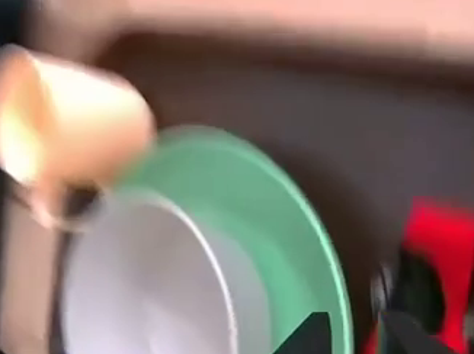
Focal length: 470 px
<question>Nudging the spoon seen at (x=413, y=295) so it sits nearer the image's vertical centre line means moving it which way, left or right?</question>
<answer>left</answer>
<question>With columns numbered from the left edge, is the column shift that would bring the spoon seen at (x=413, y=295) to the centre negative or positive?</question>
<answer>negative</answer>
